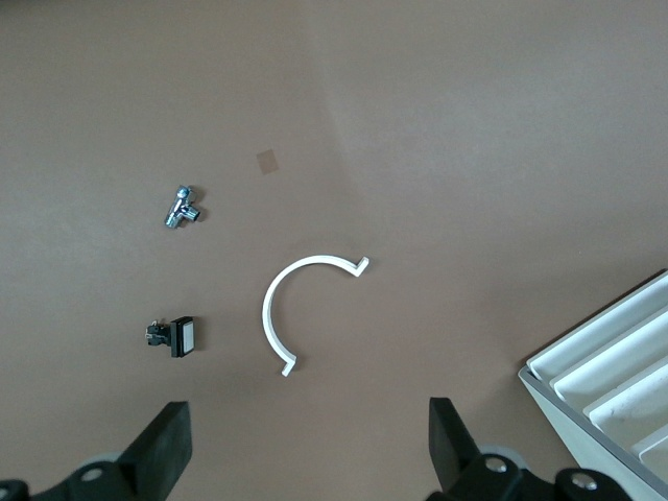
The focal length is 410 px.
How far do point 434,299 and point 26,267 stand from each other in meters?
0.575

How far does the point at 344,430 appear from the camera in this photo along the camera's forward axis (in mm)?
585

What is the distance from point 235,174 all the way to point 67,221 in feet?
0.800

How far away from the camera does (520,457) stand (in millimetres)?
588

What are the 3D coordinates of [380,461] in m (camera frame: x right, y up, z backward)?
(0.063, -0.303, -0.589)

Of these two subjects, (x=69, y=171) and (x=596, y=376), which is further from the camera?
(x=69, y=171)

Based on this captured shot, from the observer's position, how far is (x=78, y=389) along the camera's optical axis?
57.6 centimetres

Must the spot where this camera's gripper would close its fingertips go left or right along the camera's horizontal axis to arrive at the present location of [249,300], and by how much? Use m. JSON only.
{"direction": "left", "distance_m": 0.112}

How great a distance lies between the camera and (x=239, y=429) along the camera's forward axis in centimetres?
58.3

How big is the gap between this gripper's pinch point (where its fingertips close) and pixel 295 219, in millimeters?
414

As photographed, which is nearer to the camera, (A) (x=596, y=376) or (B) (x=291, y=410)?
(A) (x=596, y=376)

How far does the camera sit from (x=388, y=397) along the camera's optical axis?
58.2cm

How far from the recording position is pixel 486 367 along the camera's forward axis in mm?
580

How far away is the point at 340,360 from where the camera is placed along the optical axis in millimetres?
576

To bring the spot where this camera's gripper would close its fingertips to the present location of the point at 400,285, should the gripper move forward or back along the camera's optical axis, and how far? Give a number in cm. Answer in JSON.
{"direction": "forward", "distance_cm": 40.5}

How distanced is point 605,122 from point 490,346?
34.9cm

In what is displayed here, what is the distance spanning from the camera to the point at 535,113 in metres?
0.552

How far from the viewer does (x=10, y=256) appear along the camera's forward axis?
560 millimetres

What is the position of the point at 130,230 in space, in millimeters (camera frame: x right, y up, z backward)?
(-287, 35, -559)

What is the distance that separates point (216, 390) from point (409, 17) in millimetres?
583

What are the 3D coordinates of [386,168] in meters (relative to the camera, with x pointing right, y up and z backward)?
(0.068, 0.119, -0.556)

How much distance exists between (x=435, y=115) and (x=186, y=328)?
1.467 ft

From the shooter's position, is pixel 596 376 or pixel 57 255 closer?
pixel 596 376

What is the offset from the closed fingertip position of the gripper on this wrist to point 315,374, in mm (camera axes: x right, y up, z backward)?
(-20, -108, -413)

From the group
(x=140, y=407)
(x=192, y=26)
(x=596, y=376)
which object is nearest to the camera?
(x=596, y=376)

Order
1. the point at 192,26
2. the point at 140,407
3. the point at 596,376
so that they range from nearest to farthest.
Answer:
the point at 596,376 < the point at 192,26 < the point at 140,407

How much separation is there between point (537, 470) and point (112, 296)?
66.5 centimetres
